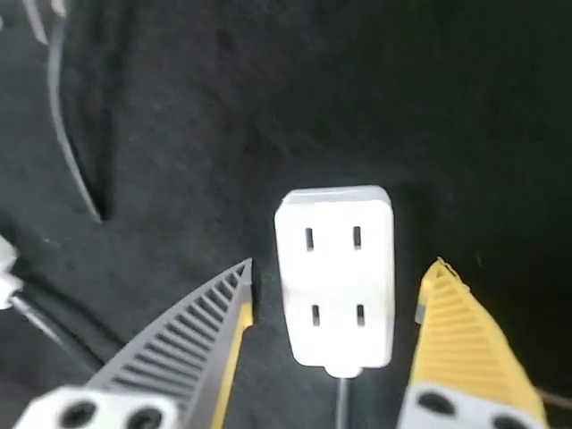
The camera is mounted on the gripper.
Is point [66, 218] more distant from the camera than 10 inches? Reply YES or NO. NO
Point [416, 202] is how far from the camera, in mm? approximately 117 millimetres
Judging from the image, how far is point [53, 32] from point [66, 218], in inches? approximately 2.3 inches
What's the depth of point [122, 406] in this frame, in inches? approximately 2.8 inches
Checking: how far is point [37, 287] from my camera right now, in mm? approximately 146 millimetres
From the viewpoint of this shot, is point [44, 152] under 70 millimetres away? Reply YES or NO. NO
